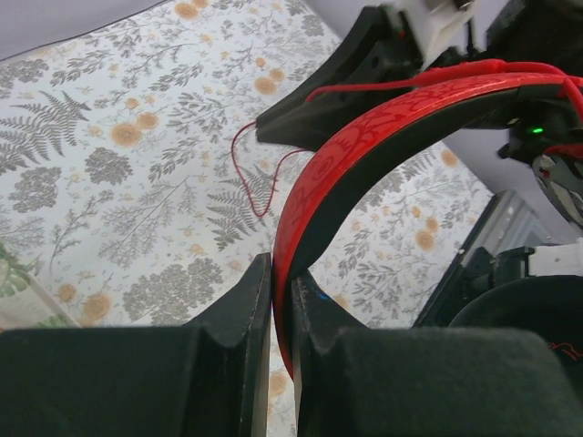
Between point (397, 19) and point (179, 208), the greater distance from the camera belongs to point (179, 208).
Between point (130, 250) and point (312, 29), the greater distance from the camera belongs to point (312, 29).
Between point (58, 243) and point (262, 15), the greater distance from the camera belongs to point (262, 15).
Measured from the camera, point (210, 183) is 54.6 cm away.
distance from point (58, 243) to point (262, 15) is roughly 57.3 cm
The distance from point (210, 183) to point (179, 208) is 6.2 cm.
